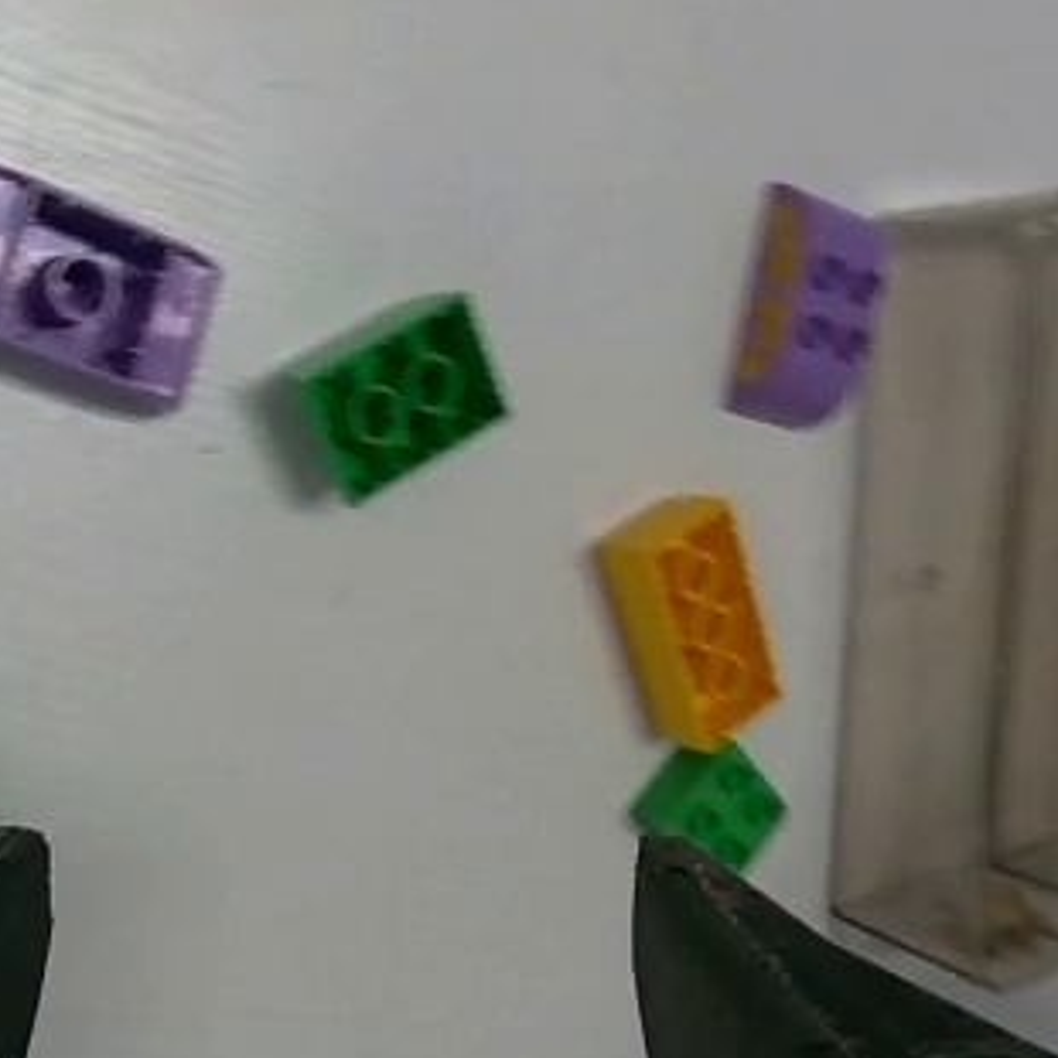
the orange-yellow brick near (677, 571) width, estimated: 4 cm
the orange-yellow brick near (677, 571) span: 7 cm
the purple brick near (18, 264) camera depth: 26 cm
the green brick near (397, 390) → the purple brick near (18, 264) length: 9 cm
